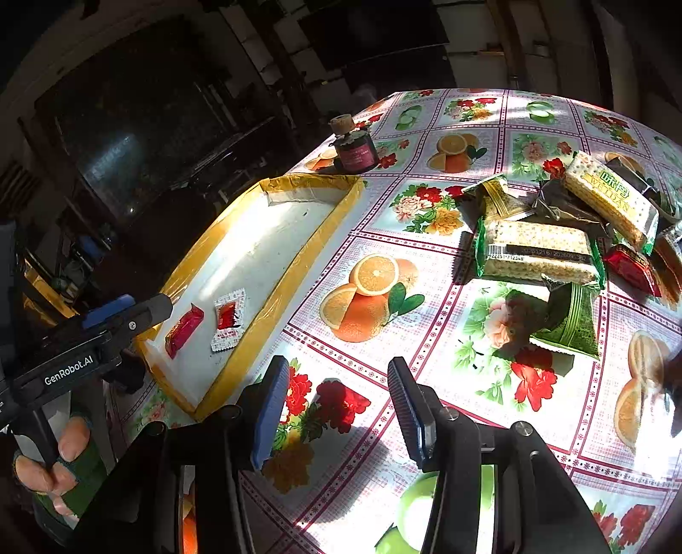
Which is nearer to us in this shot, the table at (426, 264) or point (496, 398)? Point (496, 398)
What's the camera's distance to point (310, 107), in centimetres? 237.4 cm
How far is point (367, 483) from me, looking through this camera, in centimetres? 12.5 cm
So how far away from us is point (222, 122) in this picture, in centimetres? 259.4 cm
Check whether point (265, 488) lies at a greater depth than point (477, 112). No
Any idea how far the table at (426, 264) is from point (496, 398), in centimetres? 12.3 cm
